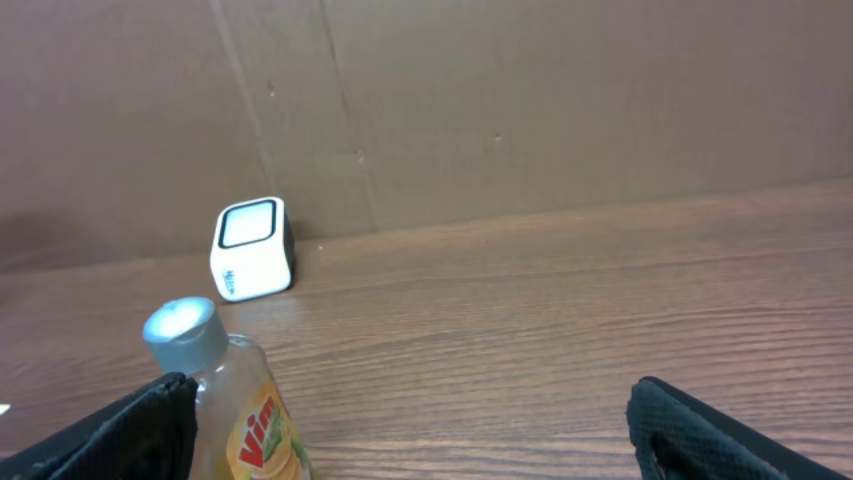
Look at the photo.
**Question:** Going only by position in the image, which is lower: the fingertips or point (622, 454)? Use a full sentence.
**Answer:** Point (622, 454) is lower in the image.

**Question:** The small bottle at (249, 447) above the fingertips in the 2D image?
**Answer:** No.

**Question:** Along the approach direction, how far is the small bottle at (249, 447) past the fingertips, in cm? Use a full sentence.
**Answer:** The gripper's remaining advance to be level with the small bottle at (249, 447) is 7.7 centimetres.

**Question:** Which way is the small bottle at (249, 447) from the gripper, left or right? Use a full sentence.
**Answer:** The small bottle at (249, 447) lies to the gripper's left.

